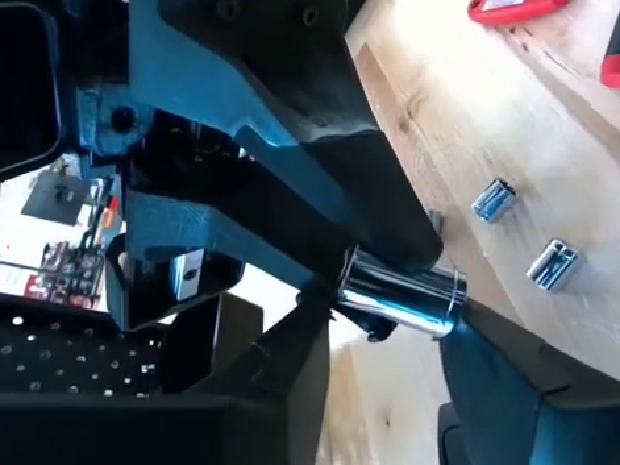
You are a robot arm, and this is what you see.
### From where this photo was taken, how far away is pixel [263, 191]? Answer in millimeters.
123 mm.

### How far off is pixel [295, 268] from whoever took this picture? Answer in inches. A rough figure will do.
4 in.

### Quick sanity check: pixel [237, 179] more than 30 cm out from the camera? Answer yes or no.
No.

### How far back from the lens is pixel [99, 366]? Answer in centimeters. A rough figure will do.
37 cm.

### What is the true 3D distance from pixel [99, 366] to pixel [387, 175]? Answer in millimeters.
357 mm.

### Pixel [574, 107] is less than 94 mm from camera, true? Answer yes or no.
No.

